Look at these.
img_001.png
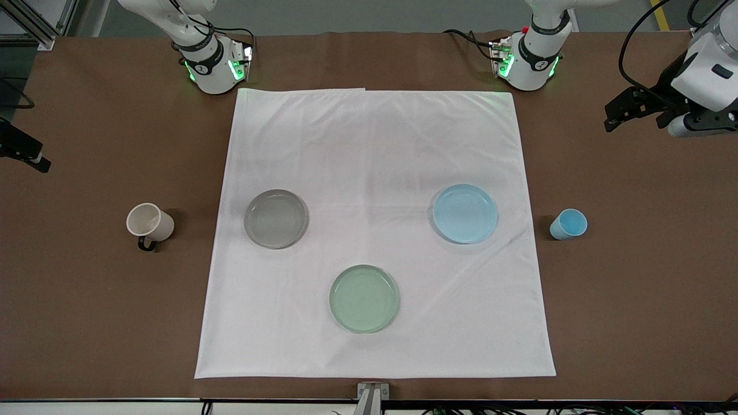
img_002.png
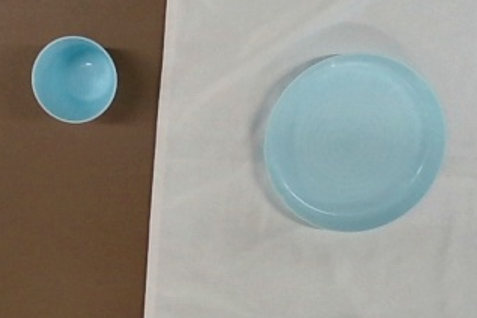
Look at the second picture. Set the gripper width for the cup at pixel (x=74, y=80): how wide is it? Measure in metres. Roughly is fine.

approximately 0.08 m

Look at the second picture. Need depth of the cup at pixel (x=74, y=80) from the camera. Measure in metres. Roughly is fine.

approximately 0.59 m

